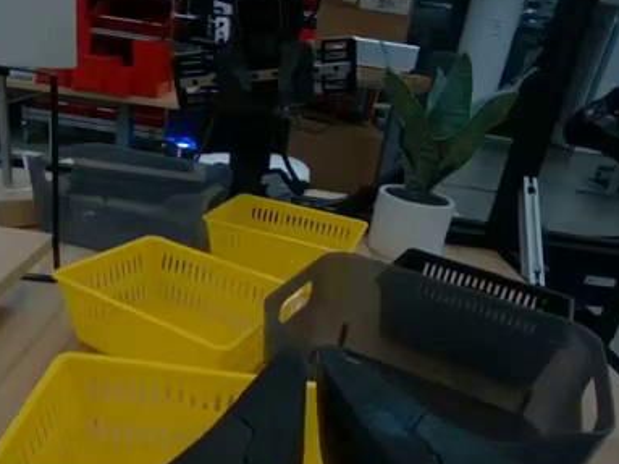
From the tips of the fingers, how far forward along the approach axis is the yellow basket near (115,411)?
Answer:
I'd say 155 millimeters.
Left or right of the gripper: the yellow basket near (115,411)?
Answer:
From what I can see, left.
